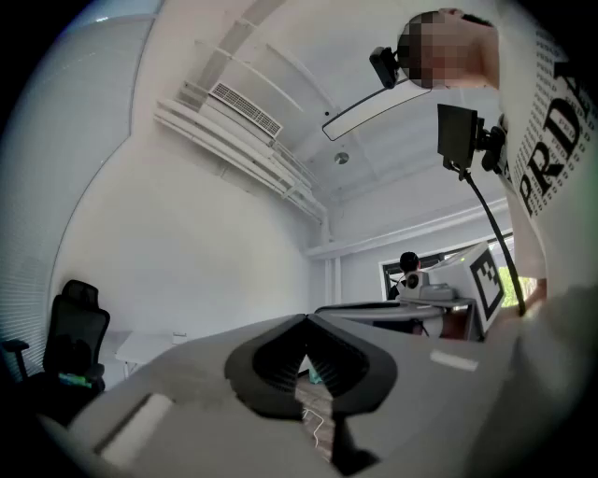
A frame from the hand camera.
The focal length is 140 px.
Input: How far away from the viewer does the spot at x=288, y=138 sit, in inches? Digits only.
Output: 74.6
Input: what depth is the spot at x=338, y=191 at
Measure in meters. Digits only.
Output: 2.788
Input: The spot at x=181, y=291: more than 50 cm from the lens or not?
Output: Yes.
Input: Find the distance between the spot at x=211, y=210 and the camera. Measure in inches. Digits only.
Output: 60.1
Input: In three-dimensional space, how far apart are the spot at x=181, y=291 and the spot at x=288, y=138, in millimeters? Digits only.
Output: 2428
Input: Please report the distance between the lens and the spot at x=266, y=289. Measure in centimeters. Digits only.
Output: 184.8
